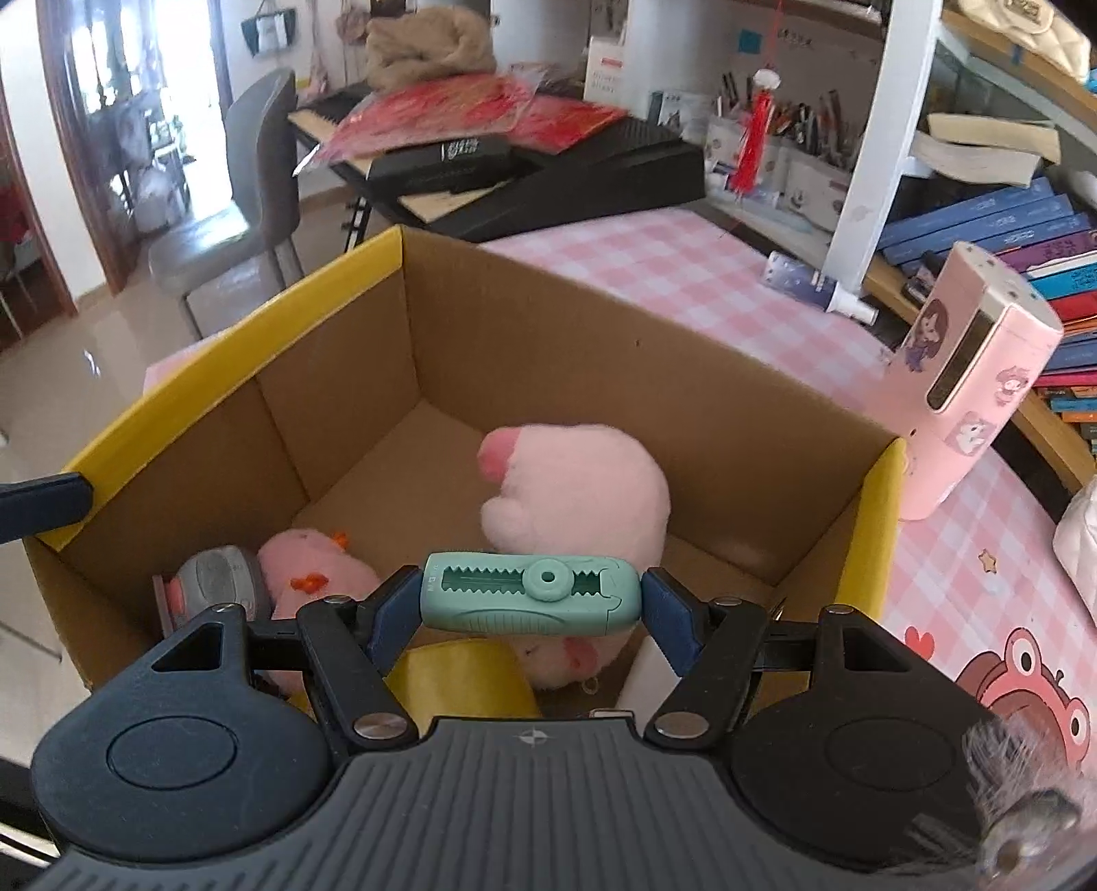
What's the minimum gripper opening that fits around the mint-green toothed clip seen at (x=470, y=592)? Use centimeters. I'd say 2.0 centimeters.
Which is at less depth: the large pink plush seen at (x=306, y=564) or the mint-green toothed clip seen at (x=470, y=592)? Looks like the mint-green toothed clip.
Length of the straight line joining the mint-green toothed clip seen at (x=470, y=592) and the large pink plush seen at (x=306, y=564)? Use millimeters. Somewhere around 90 millimeters.
